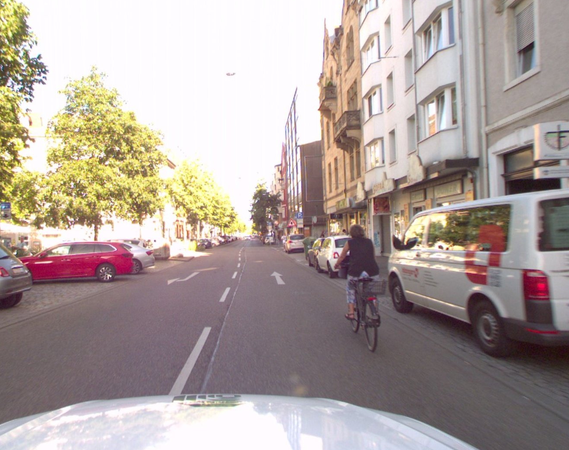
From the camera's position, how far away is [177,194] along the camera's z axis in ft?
156

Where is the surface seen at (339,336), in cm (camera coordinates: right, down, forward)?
(77, 167, 664)

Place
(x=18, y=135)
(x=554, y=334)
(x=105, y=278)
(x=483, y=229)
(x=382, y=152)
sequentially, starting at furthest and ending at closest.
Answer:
(x=382, y=152) > (x=105, y=278) > (x=18, y=135) > (x=483, y=229) > (x=554, y=334)

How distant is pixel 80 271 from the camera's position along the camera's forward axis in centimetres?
1362

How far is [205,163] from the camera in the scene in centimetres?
6128

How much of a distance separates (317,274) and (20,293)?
11.5 m

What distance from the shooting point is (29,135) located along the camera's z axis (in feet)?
31.0

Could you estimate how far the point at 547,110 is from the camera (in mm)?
11666

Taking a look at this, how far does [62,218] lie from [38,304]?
42.9 ft

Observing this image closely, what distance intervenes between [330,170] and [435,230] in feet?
109

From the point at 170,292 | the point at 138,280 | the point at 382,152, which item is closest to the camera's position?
the point at 170,292

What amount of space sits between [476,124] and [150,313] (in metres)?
11.8

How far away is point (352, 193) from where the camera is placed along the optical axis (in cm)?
3168

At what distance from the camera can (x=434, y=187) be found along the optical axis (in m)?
18.2

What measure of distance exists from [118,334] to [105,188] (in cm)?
1793

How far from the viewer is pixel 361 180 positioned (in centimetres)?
2927

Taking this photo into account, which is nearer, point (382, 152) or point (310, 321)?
point (310, 321)

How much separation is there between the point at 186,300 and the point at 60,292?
4233 mm

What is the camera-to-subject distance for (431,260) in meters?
7.10

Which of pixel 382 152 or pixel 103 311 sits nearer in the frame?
pixel 103 311

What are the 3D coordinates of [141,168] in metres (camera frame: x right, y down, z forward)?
(-9.03, -3.50, 25.06)

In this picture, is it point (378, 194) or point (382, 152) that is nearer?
point (378, 194)

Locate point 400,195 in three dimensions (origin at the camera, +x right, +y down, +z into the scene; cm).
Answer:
(535, -141, 2228)
